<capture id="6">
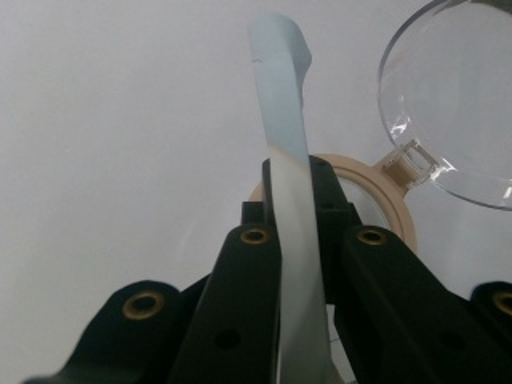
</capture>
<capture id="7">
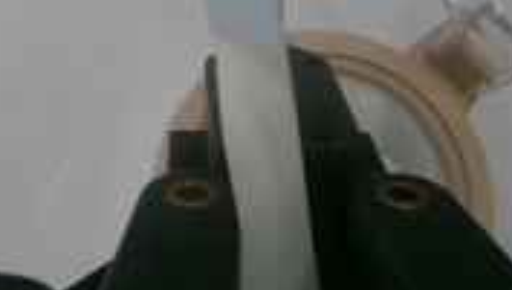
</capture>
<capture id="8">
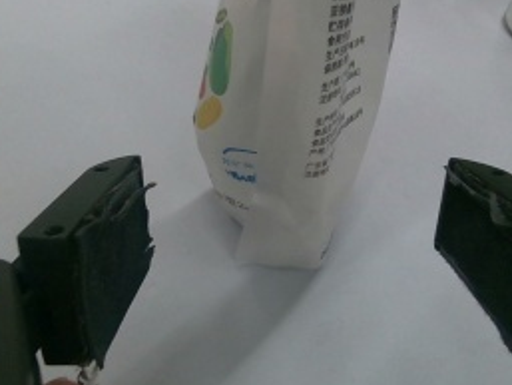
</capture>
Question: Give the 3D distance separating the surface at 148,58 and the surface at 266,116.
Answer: 14 cm

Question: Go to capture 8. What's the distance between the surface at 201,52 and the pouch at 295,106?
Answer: 15 cm

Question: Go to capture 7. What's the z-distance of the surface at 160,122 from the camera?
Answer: 24 cm

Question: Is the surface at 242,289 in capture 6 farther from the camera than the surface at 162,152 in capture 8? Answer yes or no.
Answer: no

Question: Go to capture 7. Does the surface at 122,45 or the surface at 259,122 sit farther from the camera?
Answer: the surface at 122,45

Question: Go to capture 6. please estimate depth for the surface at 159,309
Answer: 6 cm

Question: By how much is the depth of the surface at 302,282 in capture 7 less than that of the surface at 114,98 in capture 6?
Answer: 18 cm

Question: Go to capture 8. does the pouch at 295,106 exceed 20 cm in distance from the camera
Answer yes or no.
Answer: no

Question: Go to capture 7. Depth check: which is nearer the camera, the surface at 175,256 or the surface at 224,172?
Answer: the surface at 175,256

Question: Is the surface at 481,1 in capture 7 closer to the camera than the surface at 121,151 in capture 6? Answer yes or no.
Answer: yes

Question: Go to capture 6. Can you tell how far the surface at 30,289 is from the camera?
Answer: 23 cm

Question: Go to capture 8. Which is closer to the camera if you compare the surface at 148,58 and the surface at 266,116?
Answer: the surface at 266,116

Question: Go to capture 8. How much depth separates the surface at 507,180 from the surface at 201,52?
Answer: 15 cm

